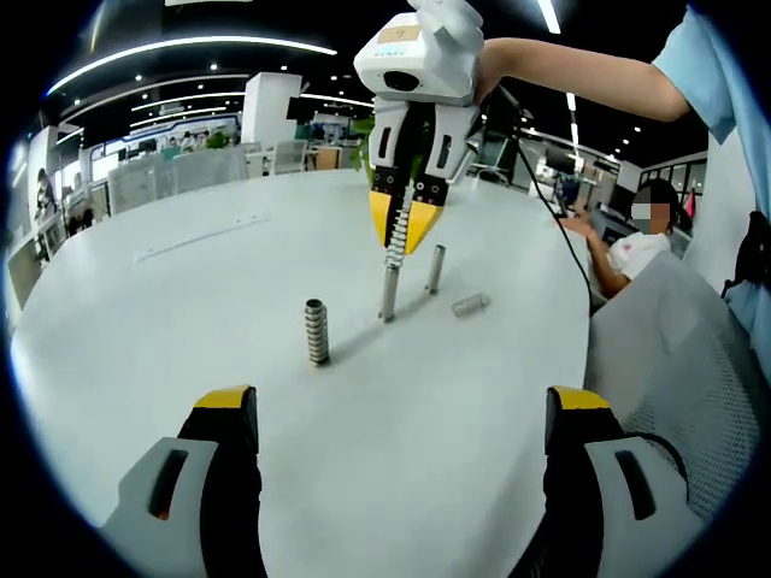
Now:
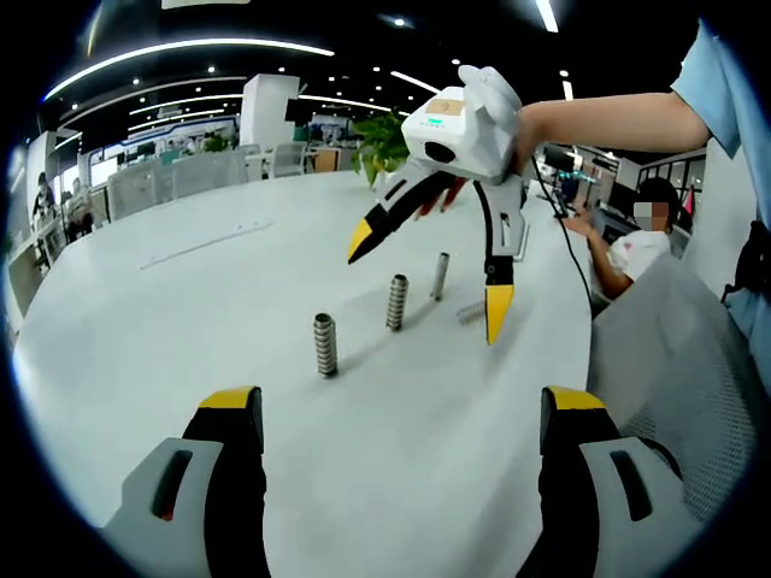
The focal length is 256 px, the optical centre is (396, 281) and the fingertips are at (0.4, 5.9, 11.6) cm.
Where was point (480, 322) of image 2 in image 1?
[476, 315]
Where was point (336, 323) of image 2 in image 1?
[327, 309]
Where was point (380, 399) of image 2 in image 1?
[372, 389]
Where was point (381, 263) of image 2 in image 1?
[378, 256]
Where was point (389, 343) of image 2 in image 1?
[383, 334]
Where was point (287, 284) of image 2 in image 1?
[283, 275]
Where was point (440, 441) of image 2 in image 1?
[434, 434]
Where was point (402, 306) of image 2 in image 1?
[396, 297]
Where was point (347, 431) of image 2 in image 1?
[339, 421]
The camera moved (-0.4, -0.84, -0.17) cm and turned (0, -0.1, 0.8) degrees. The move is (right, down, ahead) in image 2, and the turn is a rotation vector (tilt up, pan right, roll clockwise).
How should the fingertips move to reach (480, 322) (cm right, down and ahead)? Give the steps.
In image 1: (476, 315)
Lens distortion: small
Corrected for the turn = (476, 315) rotated by (0, 0.1, -0.8) degrees = (477, 314)
Parallax in y = 314 - 322 = -8 px, too small to triangulate
Depth: about 27.1 cm
Right of the camera: about 9.3 cm
Down from the camera: about 4.5 cm
From the fingertips = (right, down, depth) - fingertips = (9.3, 4.5, 27.1) - (0.4, 5.9, 11.6) = (8.9, -1.4, 15.5) cm
Would the fingertips close on that exact spot? no
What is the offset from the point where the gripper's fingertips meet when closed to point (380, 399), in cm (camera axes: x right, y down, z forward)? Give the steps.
In image 1: (372, 389)
Lens distortion: too large to triangulate
Depth: about 17.6 cm
Right of the camera: about -1.2 cm
Down from the camera: about 8.8 cm
From the fingertips = (right, down, depth) - fingertips = (-1.2, 8.8, 17.6) - (0.4, 5.9, 11.6) = (-1.6, 2.9, 6.0) cm
Would the fingertips close on that exact spot? no
